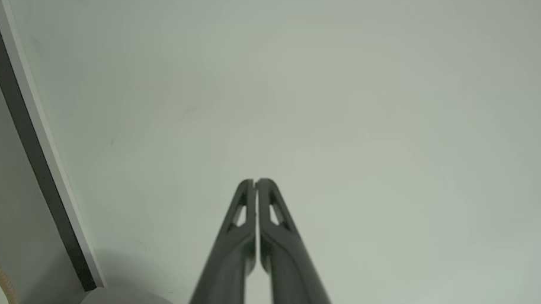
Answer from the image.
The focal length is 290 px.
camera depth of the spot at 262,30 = 50.8 cm
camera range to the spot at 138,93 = 54.2 cm
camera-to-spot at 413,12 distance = 51.0 cm
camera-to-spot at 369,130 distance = 60.4 cm
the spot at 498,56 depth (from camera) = 54.7 cm
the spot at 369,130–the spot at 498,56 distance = 25.7 cm
